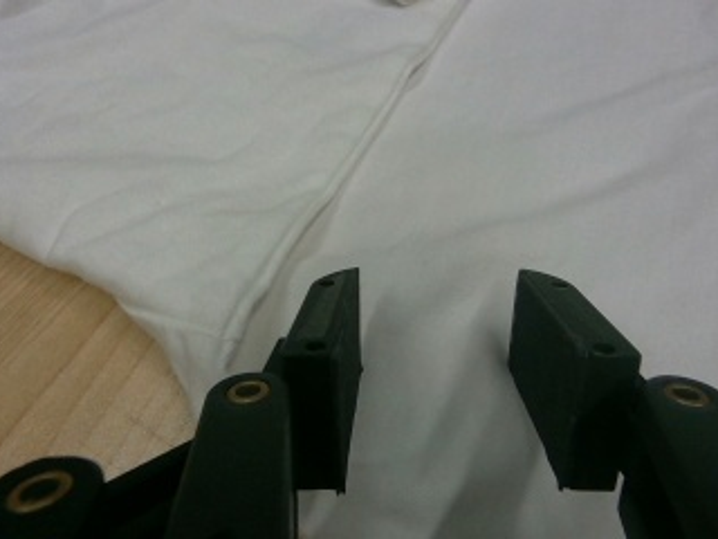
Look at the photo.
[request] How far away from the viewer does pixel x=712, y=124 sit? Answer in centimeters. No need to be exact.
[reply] 14 cm
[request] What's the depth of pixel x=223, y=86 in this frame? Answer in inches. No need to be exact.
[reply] 6 in
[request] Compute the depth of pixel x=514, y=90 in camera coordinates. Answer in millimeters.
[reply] 154 mm
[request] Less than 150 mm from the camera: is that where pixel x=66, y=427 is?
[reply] yes
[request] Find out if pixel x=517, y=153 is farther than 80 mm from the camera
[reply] yes
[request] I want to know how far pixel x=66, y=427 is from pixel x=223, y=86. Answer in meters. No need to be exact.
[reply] 0.11 m
